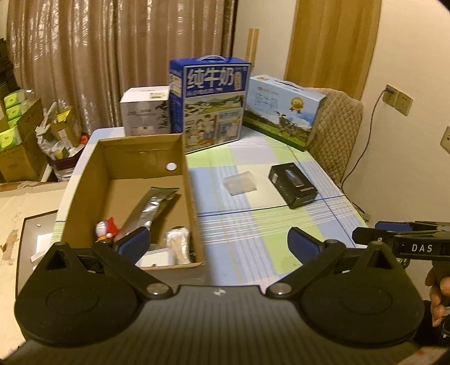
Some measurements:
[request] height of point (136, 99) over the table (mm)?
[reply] 183
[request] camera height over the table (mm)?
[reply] 374
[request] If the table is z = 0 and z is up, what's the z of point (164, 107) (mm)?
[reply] 157
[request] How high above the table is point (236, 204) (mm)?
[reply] 0
